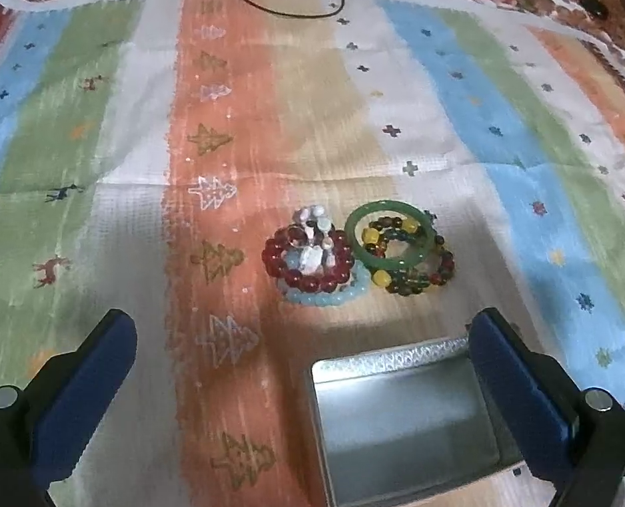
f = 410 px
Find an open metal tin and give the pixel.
[406, 427]
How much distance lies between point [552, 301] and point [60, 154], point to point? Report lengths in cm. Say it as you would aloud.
forty-eight centimetres
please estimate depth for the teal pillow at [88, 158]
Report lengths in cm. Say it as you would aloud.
not in the image
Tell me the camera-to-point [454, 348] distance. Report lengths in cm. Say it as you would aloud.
twenty-six centimetres
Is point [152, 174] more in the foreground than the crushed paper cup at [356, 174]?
not in view
